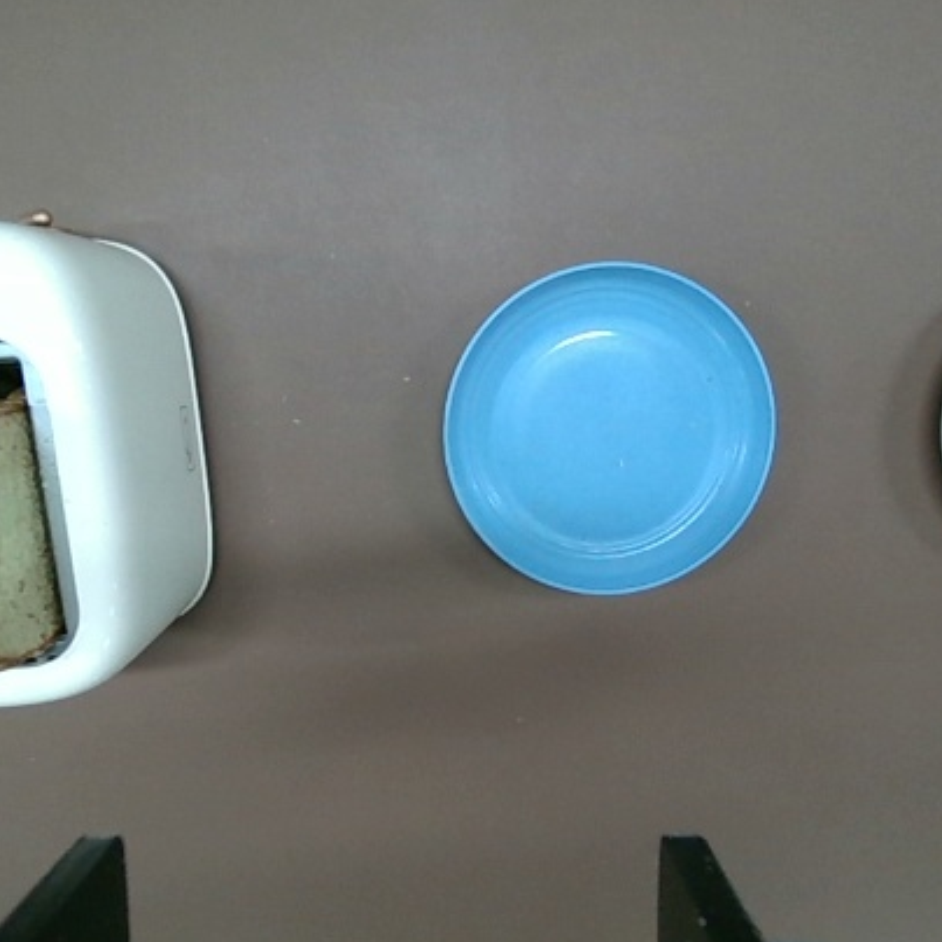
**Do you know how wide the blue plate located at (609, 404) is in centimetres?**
19.9cm.

